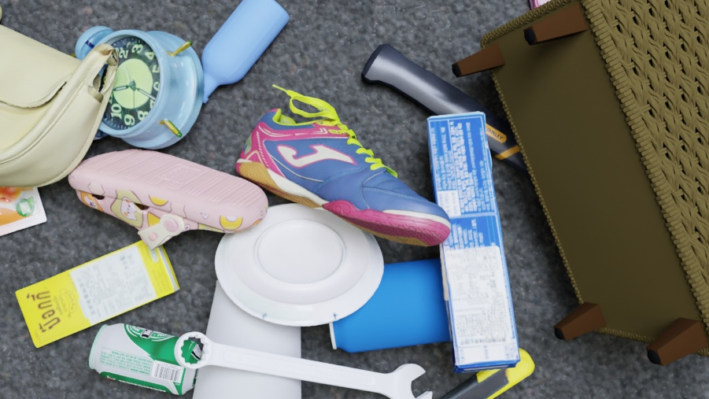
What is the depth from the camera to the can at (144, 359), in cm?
70.5
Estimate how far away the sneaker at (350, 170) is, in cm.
65.0
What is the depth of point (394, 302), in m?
0.653
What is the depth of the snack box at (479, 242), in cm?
64.2
